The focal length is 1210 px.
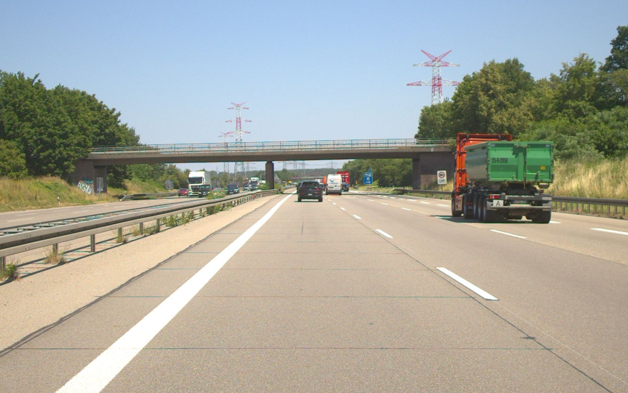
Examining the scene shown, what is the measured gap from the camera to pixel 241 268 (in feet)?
68.6

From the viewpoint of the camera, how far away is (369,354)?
1063 cm

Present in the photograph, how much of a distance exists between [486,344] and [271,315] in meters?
3.12

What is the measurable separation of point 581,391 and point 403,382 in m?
1.32

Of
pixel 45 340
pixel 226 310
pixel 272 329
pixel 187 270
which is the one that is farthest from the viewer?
pixel 187 270

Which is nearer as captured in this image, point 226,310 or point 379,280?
point 226,310

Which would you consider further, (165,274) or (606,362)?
(165,274)

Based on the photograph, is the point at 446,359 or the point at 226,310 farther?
the point at 226,310

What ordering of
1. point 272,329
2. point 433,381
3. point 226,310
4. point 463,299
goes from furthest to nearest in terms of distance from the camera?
point 463,299
point 226,310
point 272,329
point 433,381

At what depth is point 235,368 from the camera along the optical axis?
32.5 feet

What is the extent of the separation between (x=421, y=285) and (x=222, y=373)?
8.38 metres

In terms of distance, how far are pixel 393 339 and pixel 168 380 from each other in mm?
3072

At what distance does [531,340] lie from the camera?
11807 mm

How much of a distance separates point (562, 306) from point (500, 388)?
612 centimetres

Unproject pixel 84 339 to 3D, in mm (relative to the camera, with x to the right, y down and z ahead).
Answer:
(-2198, 1360, 11652)

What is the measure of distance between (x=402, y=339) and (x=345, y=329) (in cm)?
98

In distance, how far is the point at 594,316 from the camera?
13911mm

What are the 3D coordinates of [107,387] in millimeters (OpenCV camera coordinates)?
(-1525, 1405, 8976)

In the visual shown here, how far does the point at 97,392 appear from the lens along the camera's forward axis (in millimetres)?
8768

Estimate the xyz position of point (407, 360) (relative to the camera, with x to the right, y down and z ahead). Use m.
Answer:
(0.80, 1.39, 10.35)

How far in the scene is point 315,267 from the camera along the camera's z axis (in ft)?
71.1

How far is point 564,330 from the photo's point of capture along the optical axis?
12606 millimetres

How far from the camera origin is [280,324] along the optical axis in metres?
12.9
